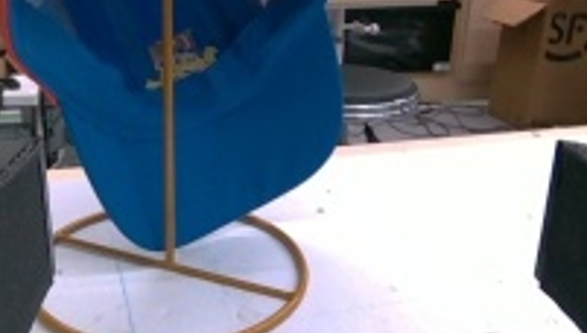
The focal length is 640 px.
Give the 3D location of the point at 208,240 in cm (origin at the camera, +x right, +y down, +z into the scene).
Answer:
(-5.3, 4.6, 39.0)

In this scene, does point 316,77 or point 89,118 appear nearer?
point 89,118

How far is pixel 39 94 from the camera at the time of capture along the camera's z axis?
5.174ft

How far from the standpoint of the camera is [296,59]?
362 millimetres

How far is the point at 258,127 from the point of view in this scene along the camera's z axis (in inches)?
14.91

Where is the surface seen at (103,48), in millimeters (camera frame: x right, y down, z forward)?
(-106, -66, 343)

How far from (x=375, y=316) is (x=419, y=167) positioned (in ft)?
0.726

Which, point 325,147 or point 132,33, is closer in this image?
point 132,33

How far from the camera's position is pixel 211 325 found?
0.313m

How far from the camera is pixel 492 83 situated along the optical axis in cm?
288.5

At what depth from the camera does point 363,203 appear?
1.508 ft

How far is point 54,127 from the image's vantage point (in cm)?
164.7

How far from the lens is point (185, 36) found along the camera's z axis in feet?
1.237

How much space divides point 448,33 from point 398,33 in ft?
0.815

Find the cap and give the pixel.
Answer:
[179,42]

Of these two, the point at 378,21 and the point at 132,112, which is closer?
the point at 132,112

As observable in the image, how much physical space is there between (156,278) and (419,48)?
9.121 ft

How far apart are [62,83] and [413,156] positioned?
0.340 m
